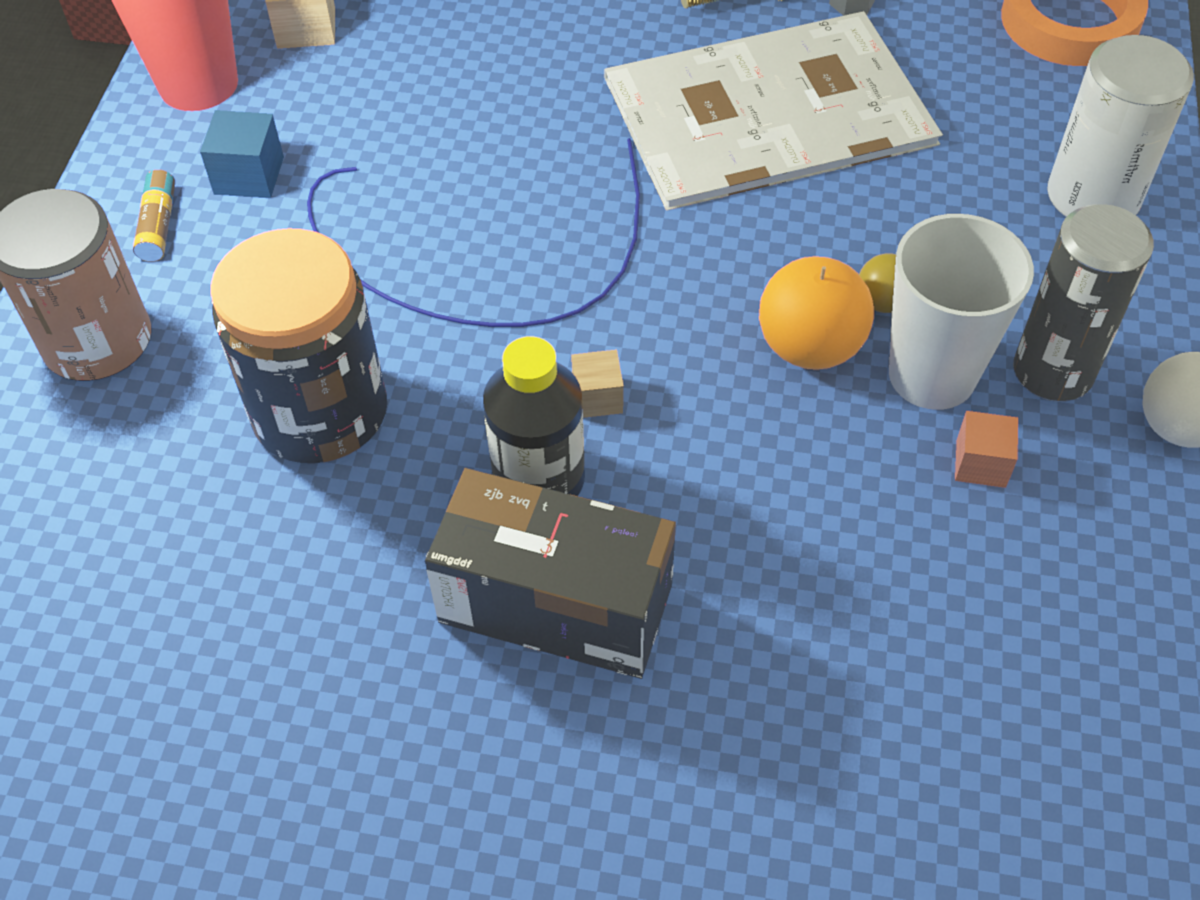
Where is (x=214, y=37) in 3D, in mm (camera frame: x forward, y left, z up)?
(1059, 280, 300)

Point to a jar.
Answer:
(299,344)

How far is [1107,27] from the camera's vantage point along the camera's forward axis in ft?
3.65

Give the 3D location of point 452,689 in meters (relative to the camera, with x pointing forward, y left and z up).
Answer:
(0.834, 0.084, -0.137)

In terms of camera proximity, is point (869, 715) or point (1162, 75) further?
point (1162, 75)

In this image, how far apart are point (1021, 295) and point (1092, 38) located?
360 mm

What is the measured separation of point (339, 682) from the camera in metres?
0.84

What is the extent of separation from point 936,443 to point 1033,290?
0.496ft

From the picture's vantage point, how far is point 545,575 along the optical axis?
2.594ft

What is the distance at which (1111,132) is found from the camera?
3.137 feet

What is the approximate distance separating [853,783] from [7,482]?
0.55m

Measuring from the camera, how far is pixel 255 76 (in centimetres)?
112.8

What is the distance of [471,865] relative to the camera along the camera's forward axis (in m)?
0.78

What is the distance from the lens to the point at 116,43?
2.53 meters

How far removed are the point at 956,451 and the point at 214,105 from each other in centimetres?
61.1

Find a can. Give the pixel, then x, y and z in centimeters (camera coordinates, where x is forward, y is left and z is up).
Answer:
(71, 284), at (88.6, 32.1, 10.1)

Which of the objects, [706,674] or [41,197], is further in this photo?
[41,197]

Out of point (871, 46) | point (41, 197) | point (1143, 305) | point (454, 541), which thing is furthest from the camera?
point (871, 46)

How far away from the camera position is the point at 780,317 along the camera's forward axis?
920mm
